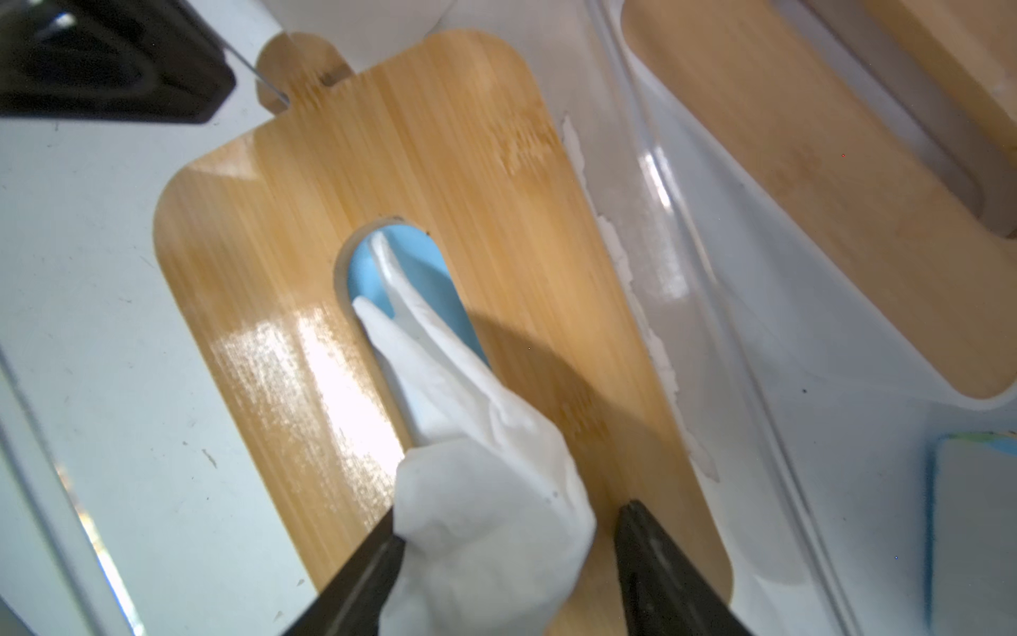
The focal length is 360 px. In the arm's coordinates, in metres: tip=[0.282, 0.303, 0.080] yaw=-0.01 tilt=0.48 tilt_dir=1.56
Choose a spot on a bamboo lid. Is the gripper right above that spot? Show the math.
Bamboo lid: at (308, 341)
Where the gripper would land: (512, 433)
Gap right in the image ≈ -0.055 m
Gap up in the image ≈ 0.044 m
Image right, in the arm's axes = (cos(yaw), sin(yaw)) = (cos(-0.01), sin(-0.01)) = (1.000, -0.010)
Image up, in the arm's axes = (-sin(yaw), cos(yaw)) = (0.010, 1.000)
Move = gap right × image right + gap up × image up = -0.055 × (1.000, -0.010) + 0.044 × (0.010, 1.000) = (-0.055, 0.045) m
New position = tip + move = (0.282, 0.303) + (-0.055, 0.045) = (0.227, 0.348) m
Distance to move = √((-0.055)² + 0.045²) = 0.071 m
Lined up (within 0.02 m)? 0.071 ≥ 0.02, so no
